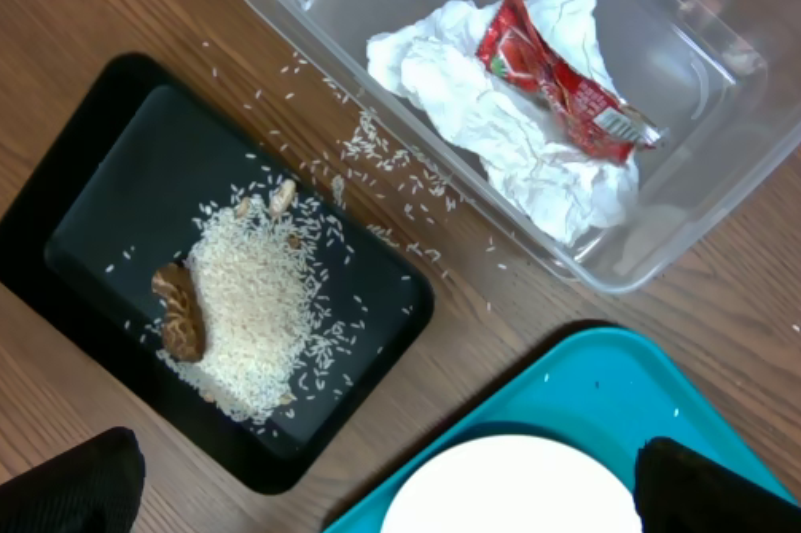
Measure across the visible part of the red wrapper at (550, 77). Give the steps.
True size ≈ 11.6 cm
Edges: (492, 22), (630, 153)
Size in pixels = √((630 - 492)² + (153 - 22)²) = 190 px
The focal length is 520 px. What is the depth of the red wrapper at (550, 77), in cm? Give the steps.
Distance = focal length × true size / size in pixels = 520 × 11.6 / 190 = 31.7 cm
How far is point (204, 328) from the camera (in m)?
0.377
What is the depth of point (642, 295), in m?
0.352
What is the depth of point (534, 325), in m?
0.360
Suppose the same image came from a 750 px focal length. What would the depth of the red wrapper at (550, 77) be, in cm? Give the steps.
Distance = focal length × true size / size in pixels = 750 × 11.6 / 190 = 45.8 cm
